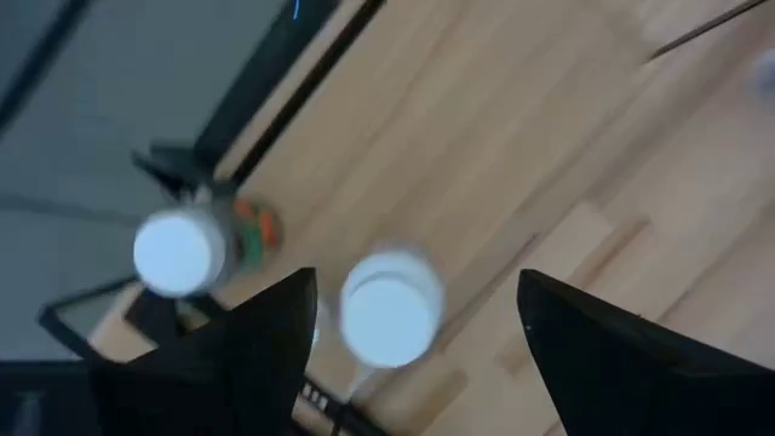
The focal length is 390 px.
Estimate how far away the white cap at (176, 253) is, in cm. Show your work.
Actual size ≈ 5.2 cm
Edges: (133, 253), (225, 253)
Size in pixels = 225 − 133 = 92 px
Depth = focal length × actual size ÷ size in pixels = 390 × 5.2 ÷ 92 = 22.0 cm
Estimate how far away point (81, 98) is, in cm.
120.6
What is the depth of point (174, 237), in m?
0.23
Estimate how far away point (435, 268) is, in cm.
33.5
